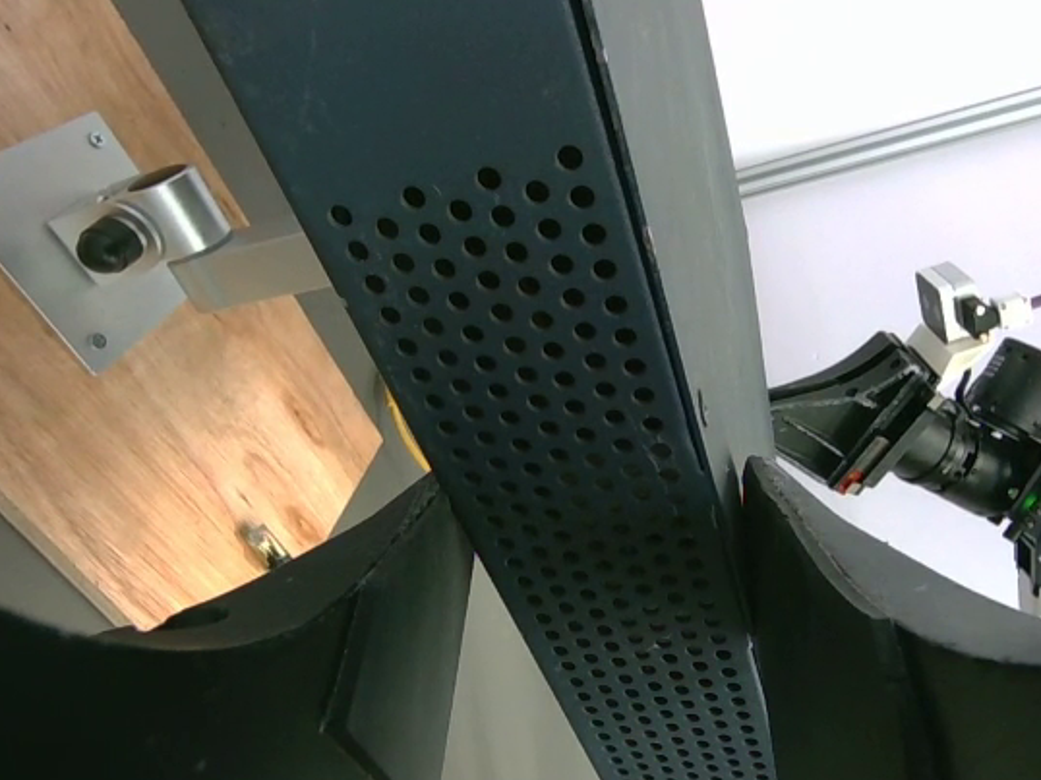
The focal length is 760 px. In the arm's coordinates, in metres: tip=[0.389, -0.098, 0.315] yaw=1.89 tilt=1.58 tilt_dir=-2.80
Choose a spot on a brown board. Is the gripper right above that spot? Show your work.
Brown board: at (225, 424)
Where the gripper would land: (606, 473)
Error right in the image ~ 0.109 m, after correcting for the viewing angle (in raw pixels, the point is left of the landing spot)
Error up in the image ~ 0.173 m
Image right, in the arm's axes = (cos(yaw), sin(yaw)) = (cos(1.89), sin(1.89)) = (-0.314, 0.949)
Image up, in the arm's axes = (-sin(yaw), cos(yaw)) = (-0.949, -0.314)
Move = error right * image right + error up * image up = 0.109 * (-0.314, 0.949) + 0.173 * (-0.949, -0.314) = (-0.198, 0.049) m
Target = tip + move = (0.389, -0.098) + (-0.198, 0.049) = (0.191, -0.049) m
Distance to move = sqrt((-0.198)**2 + 0.049**2) = 0.204 m
Lined up (within 0.02 m)? 0.204 >= 0.02, so no
